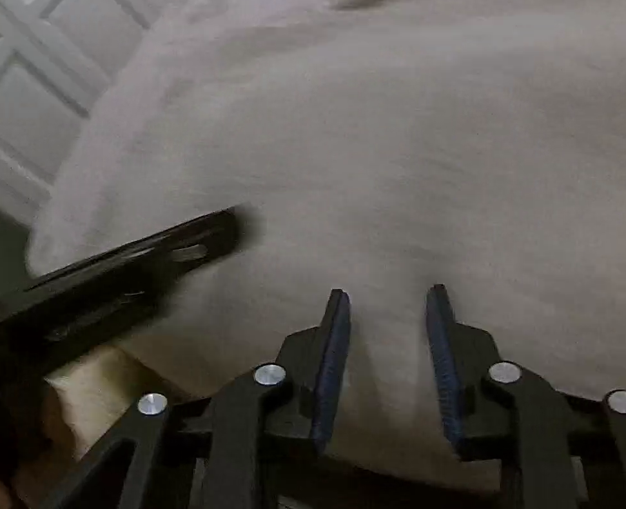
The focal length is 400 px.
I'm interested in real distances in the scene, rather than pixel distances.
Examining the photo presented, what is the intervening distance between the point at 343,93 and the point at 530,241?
126 mm

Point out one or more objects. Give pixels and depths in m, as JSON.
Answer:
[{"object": "garment", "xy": [518, 178], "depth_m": 0.125}]

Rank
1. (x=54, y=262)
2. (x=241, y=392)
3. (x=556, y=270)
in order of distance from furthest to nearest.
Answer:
1. (x=54, y=262)
2. (x=556, y=270)
3. (x=241, y=392)

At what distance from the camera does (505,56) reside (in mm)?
147

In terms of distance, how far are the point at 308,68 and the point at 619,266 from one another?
200mm

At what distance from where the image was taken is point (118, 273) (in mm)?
120

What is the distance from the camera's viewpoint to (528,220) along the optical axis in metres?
0.12

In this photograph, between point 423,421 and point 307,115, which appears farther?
point 307,115

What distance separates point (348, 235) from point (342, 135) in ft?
0.18

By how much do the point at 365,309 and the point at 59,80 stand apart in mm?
1288

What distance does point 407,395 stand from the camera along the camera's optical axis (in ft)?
0.40

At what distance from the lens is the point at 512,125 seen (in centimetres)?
13.4

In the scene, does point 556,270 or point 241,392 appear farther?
point 556,270

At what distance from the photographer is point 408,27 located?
19.4 centimetres

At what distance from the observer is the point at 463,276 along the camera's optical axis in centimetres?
12.4

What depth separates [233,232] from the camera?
163 mm

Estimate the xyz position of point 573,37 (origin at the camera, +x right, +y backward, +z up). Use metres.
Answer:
(0.115, -0.129, 0.097)

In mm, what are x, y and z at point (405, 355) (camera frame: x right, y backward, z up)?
(30, -126, -34)
